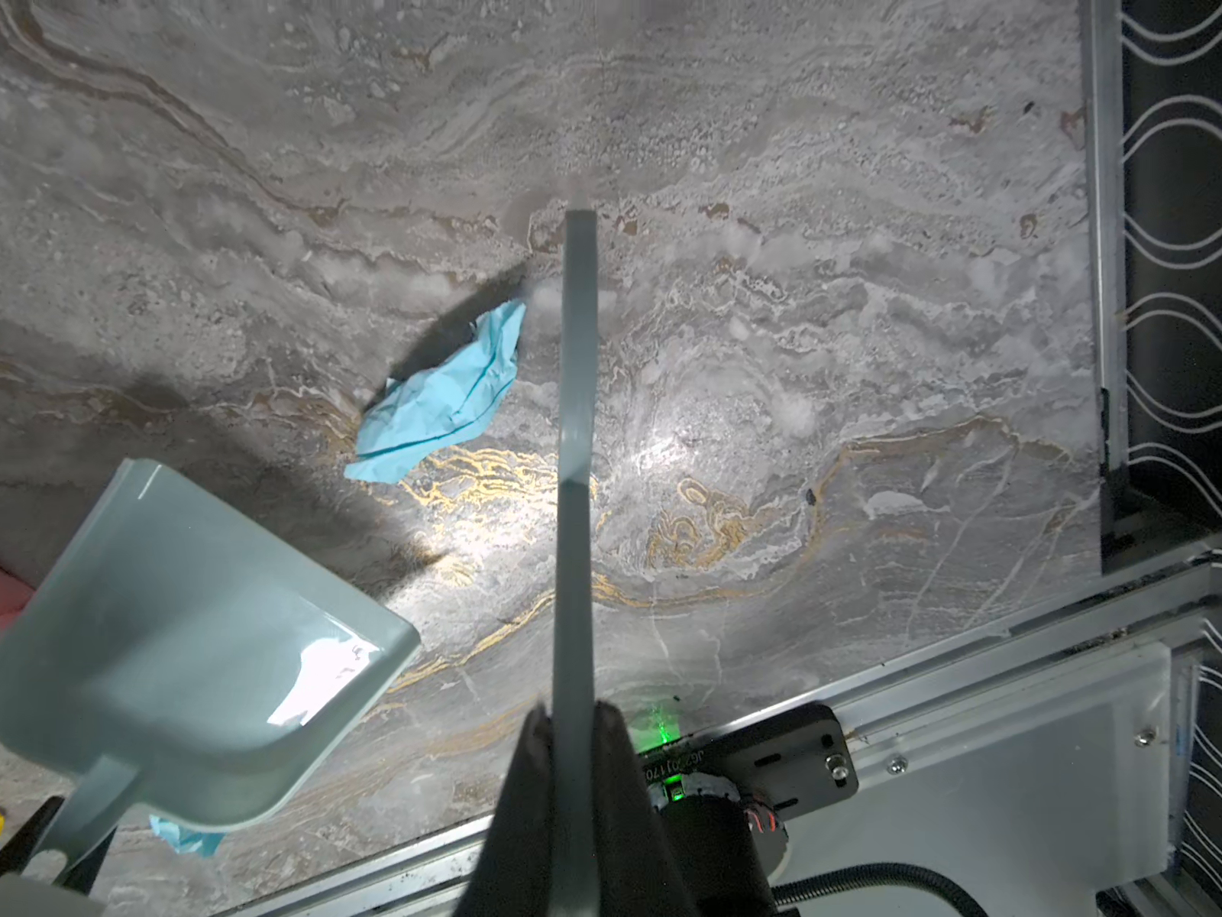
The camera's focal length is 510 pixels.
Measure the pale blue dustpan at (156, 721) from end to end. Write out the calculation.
Real size ≈ 14.8 cm
Endpoints: (66, 855), (279, 541)
Size in the image = sqrt((279 - 66)^2 + (855 - 541)^2) = 379 px
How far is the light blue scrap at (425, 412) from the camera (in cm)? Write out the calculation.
Real size ≈ 9.3 cm
Endpoints: (345, 469), (515, 350)
Size in the image = sqrt((515 - 345)^2 + (469 - 350)^2) = 208 px
Distance from the camera = focal length * real size / size in the image = 510 * 9.3 / 208 = 22.8 cm
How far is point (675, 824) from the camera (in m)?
0.28
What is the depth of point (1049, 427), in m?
0.24
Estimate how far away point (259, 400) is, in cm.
21.9
